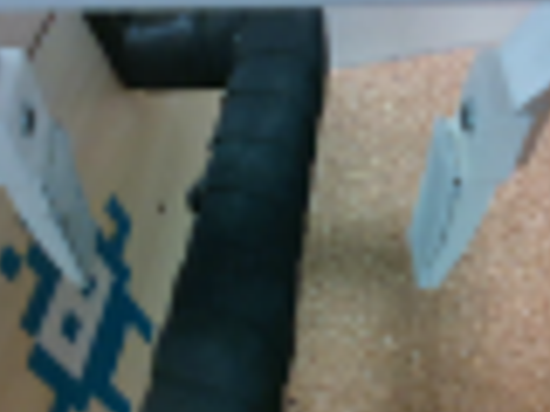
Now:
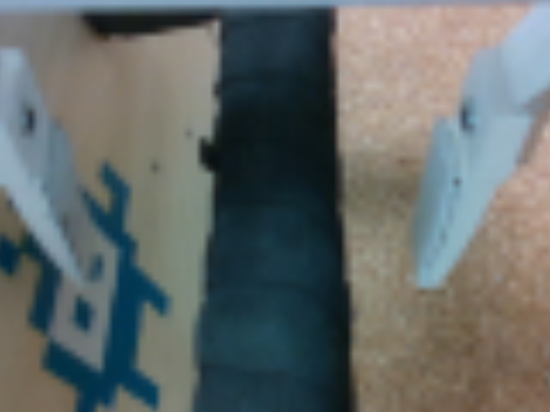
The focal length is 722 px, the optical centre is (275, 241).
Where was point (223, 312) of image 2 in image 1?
[179, 329]
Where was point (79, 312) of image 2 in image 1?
[67, 324]
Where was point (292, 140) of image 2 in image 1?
[264, 194]
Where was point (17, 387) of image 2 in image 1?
out of view
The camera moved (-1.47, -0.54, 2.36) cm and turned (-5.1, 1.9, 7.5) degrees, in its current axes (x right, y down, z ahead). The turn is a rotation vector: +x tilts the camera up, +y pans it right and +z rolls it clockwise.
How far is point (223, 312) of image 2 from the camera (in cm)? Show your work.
In image 1: (179, 329)
Lens distortion: small
With the camera's turn undone = (179, 329) rotated by (5.1, -1.9, -7.5) degrees = (164, 278)
Shift in x = 164 - 223 = -59 px
Pixels from centre = 164 - 275 = -111 px
Depth = (focal length × move right - pixels from centre × move ahead) / shift = (722 × (-1.47) - (-111) × 2.36) / (-59) = (-1061.34 - (-261.96)) / (-59) = -799.38 / (-59) = 13.5 cm
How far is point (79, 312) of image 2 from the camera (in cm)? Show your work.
In image 1: (67, 324)
Lens distortion: small
With the camera's turn undone = (67, 324) rotated by (5.1, -1.9, -7.5) degrees = (51, 288)
Shift in x = 51 - 79 = -28 px
Pixels from centre = 51 - 275 = -224 px
Depth = (focal length × move right - pixels from centre × move ahead) / shift = (722 × (-1.47) - (-224) × 2.36) / (-28) = (-1061.34 - (-528.64)) / (-28) = -532.7 / (-28) = 19.0 cm
